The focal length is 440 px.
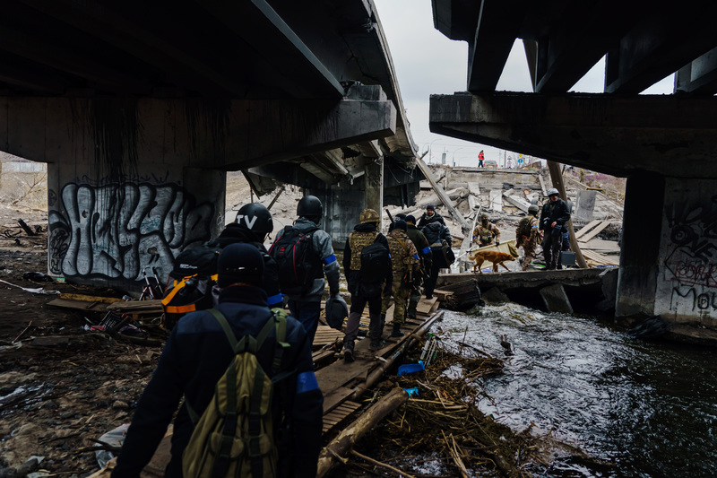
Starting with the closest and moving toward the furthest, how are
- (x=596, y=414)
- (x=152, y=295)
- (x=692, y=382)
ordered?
1. (x=596, y=414)
2. (x=692, y=382)
3. (x=152, y=295)

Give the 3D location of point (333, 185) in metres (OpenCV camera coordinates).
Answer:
(-1.16, -2.53, 20.75)

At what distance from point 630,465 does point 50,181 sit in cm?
983

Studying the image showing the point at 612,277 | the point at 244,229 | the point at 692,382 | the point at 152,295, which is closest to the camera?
the point at 244,229

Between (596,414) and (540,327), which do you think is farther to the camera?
(540,327)

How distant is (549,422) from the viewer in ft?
15.4

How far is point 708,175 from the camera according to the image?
26.6 ft

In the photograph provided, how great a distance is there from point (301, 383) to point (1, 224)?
20.4 metres

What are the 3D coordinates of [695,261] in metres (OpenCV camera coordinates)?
(6.32, 0.42, 8.27)

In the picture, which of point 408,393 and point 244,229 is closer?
point 244,229

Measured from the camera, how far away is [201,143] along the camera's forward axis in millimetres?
7961

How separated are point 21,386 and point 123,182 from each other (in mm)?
4458

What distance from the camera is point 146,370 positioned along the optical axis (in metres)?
5.32

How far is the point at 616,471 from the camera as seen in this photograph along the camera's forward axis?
3855 millimetres

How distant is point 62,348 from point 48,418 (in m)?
2.05

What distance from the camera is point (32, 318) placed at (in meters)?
6.63

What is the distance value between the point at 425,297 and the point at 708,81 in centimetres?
641

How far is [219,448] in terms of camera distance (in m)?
1.78

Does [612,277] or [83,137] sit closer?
[83,137]

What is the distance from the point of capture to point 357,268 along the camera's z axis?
6023 millimetres

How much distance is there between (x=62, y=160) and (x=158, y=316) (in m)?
3.90

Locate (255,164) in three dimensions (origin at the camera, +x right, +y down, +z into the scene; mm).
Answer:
(-1931, -1399, 8305)

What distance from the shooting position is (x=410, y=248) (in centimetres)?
677
